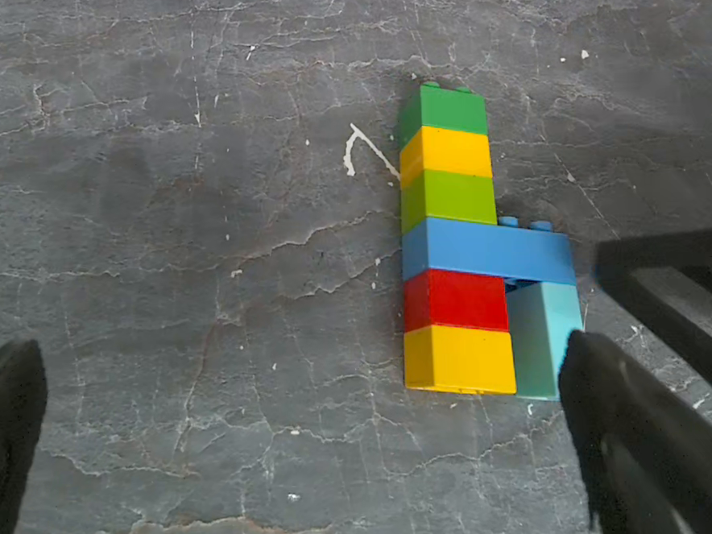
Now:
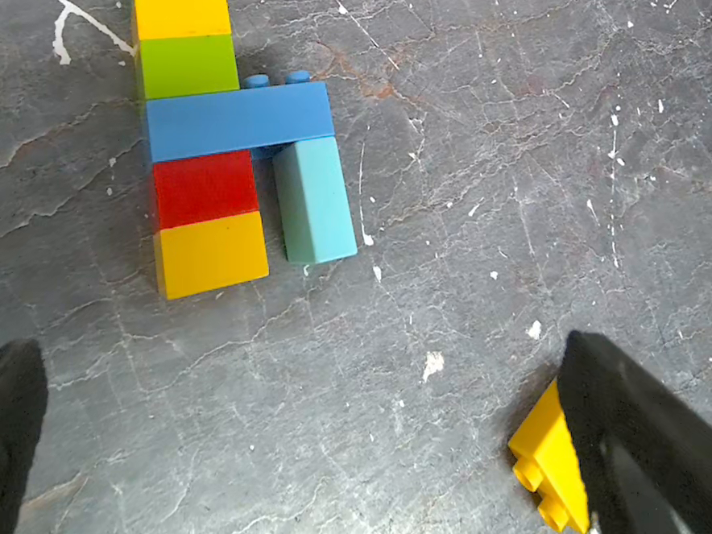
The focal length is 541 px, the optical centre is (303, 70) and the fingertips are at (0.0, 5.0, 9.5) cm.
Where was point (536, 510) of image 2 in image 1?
out of view
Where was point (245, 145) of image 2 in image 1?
[500, 272]
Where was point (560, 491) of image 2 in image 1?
out of view
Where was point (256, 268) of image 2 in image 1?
[506, 383]
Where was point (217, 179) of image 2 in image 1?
[476, 295]
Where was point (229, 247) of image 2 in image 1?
[483, 357]
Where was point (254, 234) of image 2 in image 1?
[505, 352]
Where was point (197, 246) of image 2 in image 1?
[459, 347]
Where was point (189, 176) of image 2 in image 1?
[454, 286]
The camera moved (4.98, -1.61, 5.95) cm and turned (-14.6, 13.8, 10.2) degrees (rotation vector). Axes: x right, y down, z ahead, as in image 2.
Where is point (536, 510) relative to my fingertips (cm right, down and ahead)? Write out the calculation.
In image 1: out of view, so can't triangulate
Estimated depth ≈ 20.8 cm
Right of the camera ≈ 8.9 cm
Down from the camera ≈ 15.9 cm
From the fingertips = (right, down, depth) − fingertips = (8.9, 15.9, 20.8) − (0.0, 5.0, 9.5) = (8.9, 10.9, 11.3) cm
If I closed now, would that point be between the fingertips? no
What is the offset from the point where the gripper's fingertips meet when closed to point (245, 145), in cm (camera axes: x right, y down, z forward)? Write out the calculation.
In image 1: (500, 272)
Lens distortion: small
With the camera's turn undone = (500, 272) rotated by (14.6, -13.8, -10.2) degrees = (373, 96)
Parallax in x = 373 − 245 = 128 px
Pixels from centre = 373 − 303 = 70 px
Depth = (focal length × move right − pixels from centre × move ahead) / parallax = (541 × 4.98 − 70 × 5.95) / 128 = (2694.18 − 416.5) / 128 = 2277.68 / 128 = 17.8 cm
Right of the camera ≈ -1.9 cm
Down from the camera ≈ 2.3 cm
From the fingertips = (right, down, depth) − fingertips = (-1.9, 2.3, 17.8) − (0.0, 5.0, 9.5) = (-1.9, -2.7, 8.3) cm
If I closed now, would that point be between the fingertips? no
